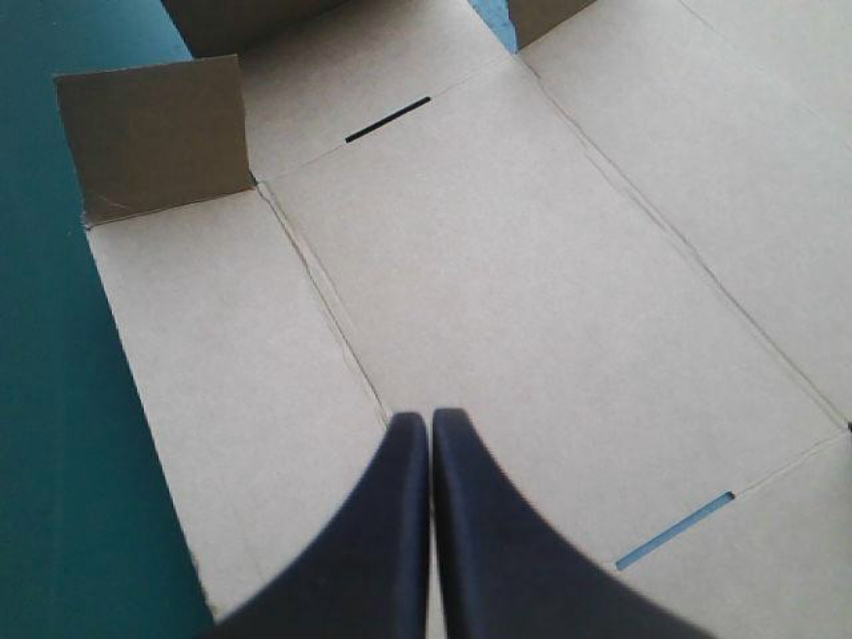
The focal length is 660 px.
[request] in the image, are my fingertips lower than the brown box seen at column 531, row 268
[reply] yes
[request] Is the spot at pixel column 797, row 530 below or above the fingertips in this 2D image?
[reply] below
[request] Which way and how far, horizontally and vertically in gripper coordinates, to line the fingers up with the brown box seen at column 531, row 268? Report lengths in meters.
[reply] right by 0.06 m, down by 0.04 m
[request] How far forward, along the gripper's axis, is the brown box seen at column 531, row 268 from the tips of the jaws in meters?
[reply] 0.22 m
